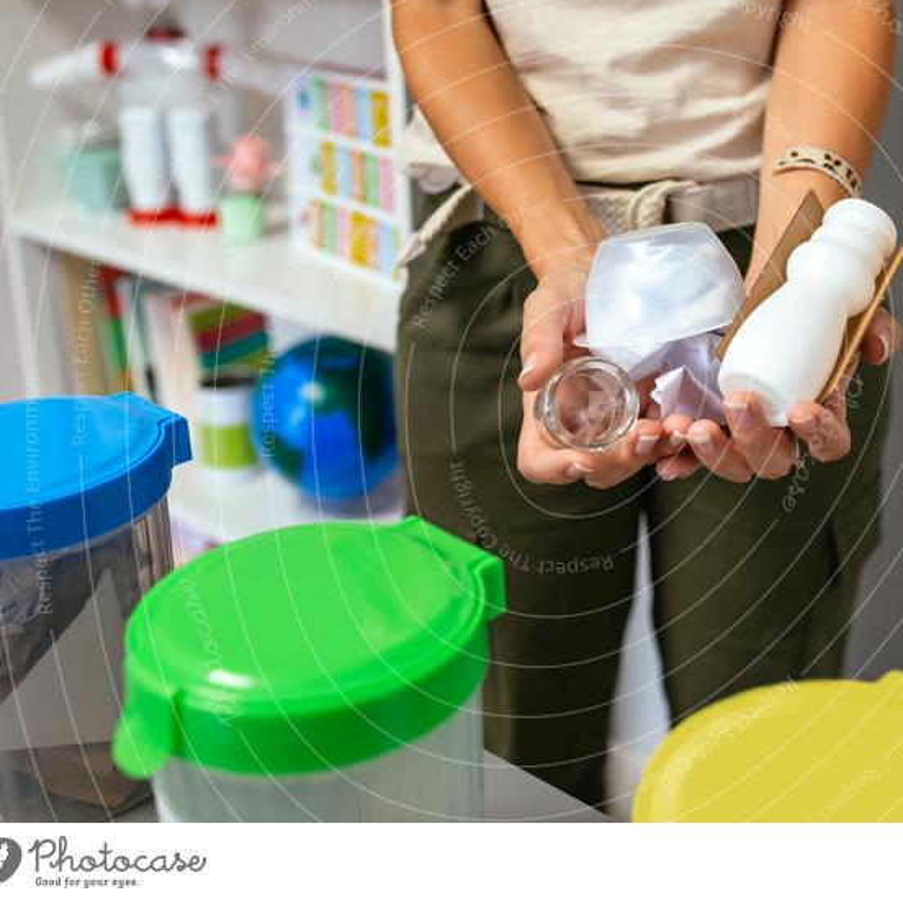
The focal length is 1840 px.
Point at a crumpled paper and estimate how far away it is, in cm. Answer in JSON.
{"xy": [676, 373], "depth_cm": 118.2}
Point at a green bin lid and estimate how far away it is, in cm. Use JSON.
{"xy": [305, 650], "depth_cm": 95.9}
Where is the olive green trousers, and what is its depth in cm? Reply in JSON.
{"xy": [586, 540], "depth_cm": 154.9}
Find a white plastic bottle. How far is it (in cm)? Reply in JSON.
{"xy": [810, 311], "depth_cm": 110.6}
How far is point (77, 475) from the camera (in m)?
1.03
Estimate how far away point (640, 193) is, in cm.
137.9
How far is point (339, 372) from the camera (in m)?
2.09
